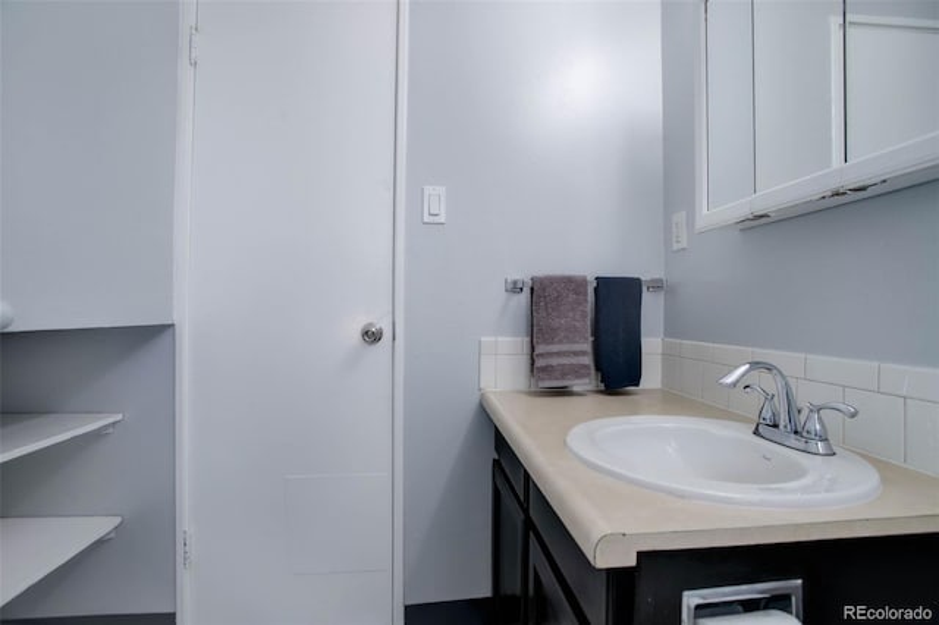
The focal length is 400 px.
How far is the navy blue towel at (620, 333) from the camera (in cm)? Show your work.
Edges: (617, 276), (617, 390)
Physical size ≈ 35.0 cm
Apparent size = 390 − 276 = 114 px
Depth = focal length × physical size / apparent size = 400 × 35.0 / 114 = 122.8 cm
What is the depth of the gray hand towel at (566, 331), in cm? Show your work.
Edges: (560, 274), (563, 388)
Physical size ≈ 33.9 cm
Apparent size = √((563 − 560)² + (388 − 274)²) = 114 px
Depth = focal length × physical size / apparent size = 400 × 33.9 / 114 = 118.9 cm
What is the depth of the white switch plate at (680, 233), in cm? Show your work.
Edges: (679, 211), (679, 250)
Physical size ≈ 12.0 cm
Apparent size = 250 − 211 = 39 px
Depth = focal length × physical size / apparent size = 400 × 12.0 / 39 = 123.1 cm
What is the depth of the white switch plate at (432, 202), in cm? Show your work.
Edges: (434, 185), (434, 224)
Physical size ≈ 12.0 cm
Apparent size = 224 − 185 = 39 px
Depth = focal length × physical size / apparent size = 400 × 12.0 / 39 = 123.1 cm
